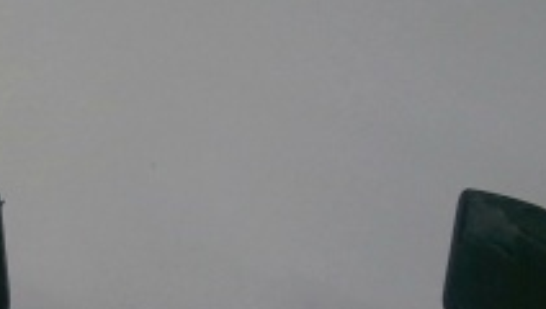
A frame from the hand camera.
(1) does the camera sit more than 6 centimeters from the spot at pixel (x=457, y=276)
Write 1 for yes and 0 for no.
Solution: 1
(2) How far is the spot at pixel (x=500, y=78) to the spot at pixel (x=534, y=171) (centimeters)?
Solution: About 6.6 centimeters apart.
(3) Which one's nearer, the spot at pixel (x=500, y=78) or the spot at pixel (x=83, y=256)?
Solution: The nearer one is the spot at pixel (x=83, y=256).
